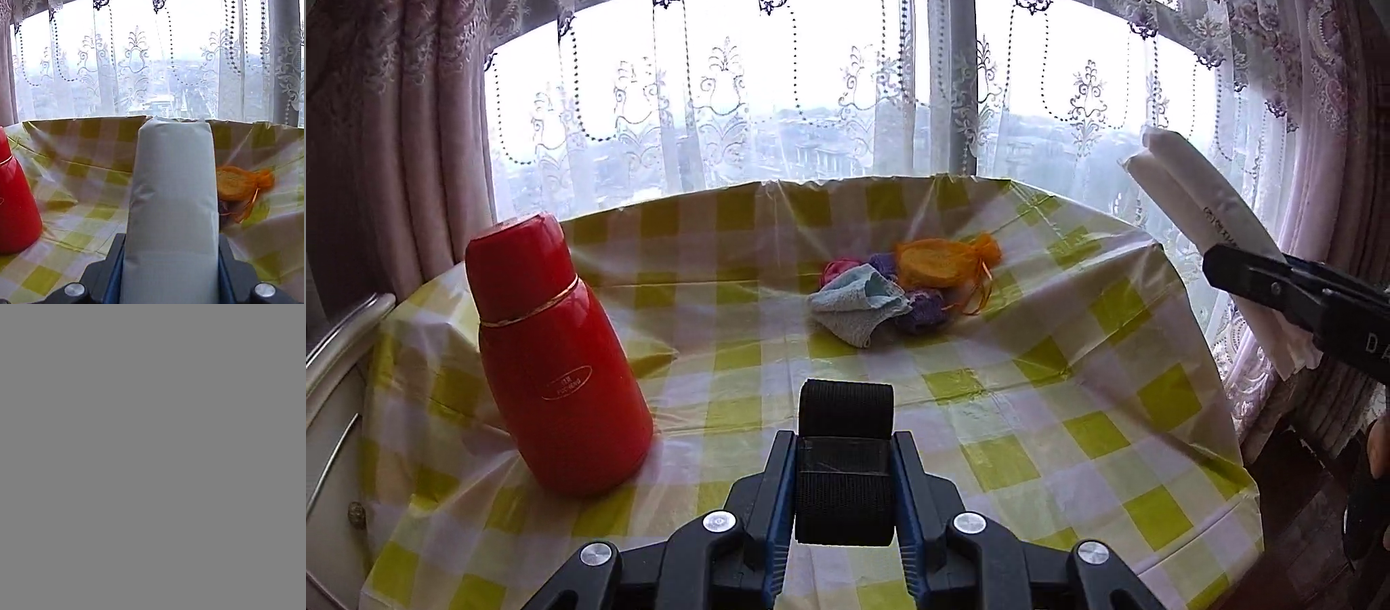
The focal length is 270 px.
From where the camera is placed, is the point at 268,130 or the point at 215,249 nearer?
the point at 215,249

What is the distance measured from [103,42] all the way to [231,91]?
14.24 inches

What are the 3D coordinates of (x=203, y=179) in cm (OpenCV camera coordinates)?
(2.3, 1.2, 11.5)

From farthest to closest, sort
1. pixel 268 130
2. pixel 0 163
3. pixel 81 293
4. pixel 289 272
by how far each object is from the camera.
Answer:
1. pixel 268 130
2. pixel 0 163
3. pixel 289 272
4. pixel 81 293

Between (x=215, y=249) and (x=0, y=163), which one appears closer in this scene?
(x=215, y=249)

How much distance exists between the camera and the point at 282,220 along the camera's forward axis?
1.163ft

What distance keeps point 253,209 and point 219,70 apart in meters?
0.339

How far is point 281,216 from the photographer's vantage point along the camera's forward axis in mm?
360

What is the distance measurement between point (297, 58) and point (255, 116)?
0.184 metres

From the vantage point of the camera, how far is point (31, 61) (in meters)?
0.775

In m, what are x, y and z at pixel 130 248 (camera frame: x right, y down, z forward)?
(-0.009, 0.037, 0.099)

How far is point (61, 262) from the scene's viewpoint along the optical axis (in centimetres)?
41.5

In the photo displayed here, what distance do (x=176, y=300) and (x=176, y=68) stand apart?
2.042 ft

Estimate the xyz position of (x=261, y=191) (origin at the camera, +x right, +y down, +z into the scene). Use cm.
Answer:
(20.5, 7.2, 46.2)

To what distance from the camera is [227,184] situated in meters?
0.495

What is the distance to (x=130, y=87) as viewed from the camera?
718 mm

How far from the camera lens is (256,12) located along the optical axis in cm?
49.9

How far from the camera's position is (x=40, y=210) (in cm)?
57.1

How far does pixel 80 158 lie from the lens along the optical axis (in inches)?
26.93

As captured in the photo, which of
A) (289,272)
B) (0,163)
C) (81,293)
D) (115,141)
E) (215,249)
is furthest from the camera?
(115,141)

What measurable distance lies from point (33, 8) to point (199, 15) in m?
0.546

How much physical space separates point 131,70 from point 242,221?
1.603ft

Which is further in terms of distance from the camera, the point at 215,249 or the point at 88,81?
the point at 88,81
